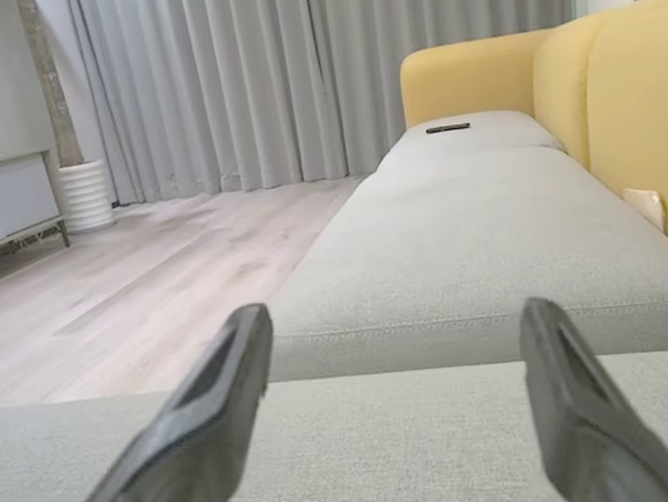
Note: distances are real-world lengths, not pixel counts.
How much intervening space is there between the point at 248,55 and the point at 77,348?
255.3 cm

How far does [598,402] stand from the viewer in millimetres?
79

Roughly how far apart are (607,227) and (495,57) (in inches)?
83.47

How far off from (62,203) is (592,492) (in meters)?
3.58

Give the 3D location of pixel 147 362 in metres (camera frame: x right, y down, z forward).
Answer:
(-0.467, 0.281, 1.592)

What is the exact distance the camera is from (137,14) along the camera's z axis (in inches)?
153.93

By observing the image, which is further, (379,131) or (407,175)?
(379,131)

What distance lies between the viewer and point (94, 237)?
3.36 meters

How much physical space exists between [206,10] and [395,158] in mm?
2488

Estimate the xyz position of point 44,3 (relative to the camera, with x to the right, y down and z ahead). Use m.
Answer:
(-1.653, -1.419, 3.721)

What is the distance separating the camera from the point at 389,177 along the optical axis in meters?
1.46

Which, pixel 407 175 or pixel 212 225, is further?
pixel 212 225

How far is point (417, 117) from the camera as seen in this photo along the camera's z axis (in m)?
2.96

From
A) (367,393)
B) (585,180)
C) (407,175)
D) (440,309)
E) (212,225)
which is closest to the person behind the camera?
(367,393)

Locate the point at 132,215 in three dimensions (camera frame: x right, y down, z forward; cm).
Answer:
(-119.4, -20.9, 380.9)

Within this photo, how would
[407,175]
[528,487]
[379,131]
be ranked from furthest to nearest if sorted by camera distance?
[379,131] → [407,175] → [528,487]

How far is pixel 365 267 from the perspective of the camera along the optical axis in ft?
2.63

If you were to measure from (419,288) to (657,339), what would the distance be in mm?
266

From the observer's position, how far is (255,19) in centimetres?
379.5

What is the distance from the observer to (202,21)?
385.8cm

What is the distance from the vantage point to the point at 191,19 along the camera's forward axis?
3.86 meters

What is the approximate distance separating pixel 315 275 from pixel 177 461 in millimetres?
753

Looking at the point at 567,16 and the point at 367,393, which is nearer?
the point at 367,393
